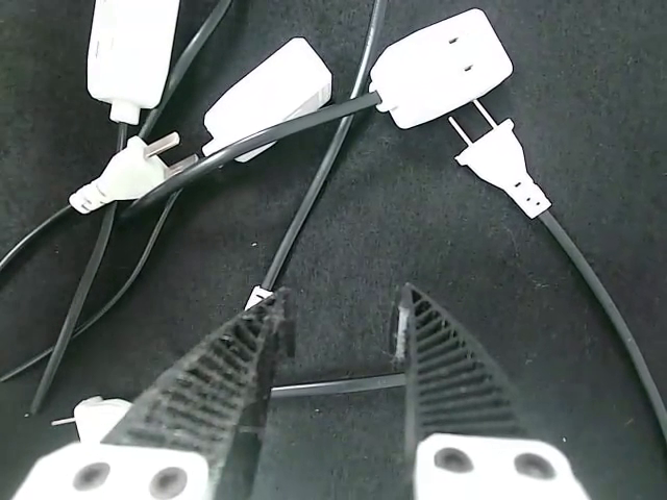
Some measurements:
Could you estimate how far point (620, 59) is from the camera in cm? The estimated depth of point (620, 59) from the camera is 19.7 cm.
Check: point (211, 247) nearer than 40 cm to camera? Yep.
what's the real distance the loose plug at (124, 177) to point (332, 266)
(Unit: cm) distance from the loose plug at (124, 177) to point (332, 266) is roughly 8.9 cm
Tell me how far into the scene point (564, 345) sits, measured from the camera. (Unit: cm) The distance between the camera and point (564, 345) comes out to 19.5 cm.
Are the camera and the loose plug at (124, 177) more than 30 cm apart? Nope.
